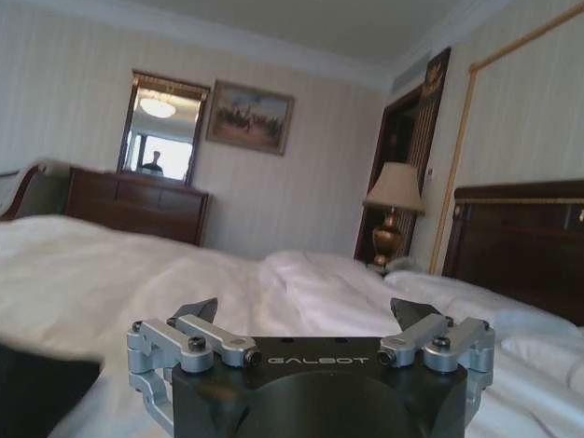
- Camera-to-spot at pixel (159, 38) range?
(A) 7.94 metres
(B) 11.93 metres
(C) 3.52 metres
(D) 5.28 metres
- C
- Camera distance of the spot at pixel (78, 171)?
(A) 0.31 metres
(B) 3.02 metres
(C) 0.66 metres
(D) 1.41 metres
- B
- From the camera, how far is the spot at pixel (216, 223)?
(A) 24.45 metres
(B) 3.68 metres
(C) 13.01 metres
(D) 6.92 metres
- B
- Pick the nearer of the spot at pixel (118, 246) and the spot at pixel (120, 222).
(A) the spot at pixel (120, 222)
(B) the spot at pixel (118, 246)
- B
- the depth at the spot at pixel (544, 191)?
(A) 0.85 metres
(B) 1.51 metres
- B
